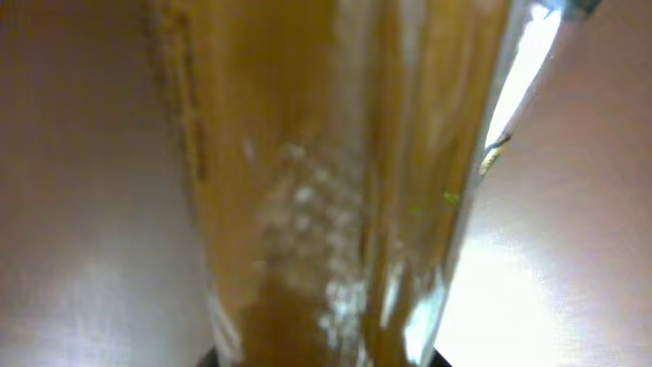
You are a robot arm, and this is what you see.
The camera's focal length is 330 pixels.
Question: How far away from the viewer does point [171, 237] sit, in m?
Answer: 0.148

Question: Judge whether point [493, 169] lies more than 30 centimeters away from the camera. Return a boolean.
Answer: False

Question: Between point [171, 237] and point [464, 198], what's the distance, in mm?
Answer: 139

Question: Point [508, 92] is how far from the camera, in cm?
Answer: 14.9

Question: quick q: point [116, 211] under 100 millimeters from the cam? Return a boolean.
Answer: False

